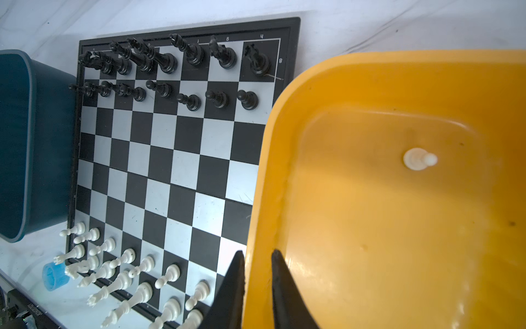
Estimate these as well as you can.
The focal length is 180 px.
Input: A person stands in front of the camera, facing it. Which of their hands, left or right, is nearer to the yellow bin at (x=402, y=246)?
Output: Left
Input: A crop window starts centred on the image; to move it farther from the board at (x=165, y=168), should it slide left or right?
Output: Right
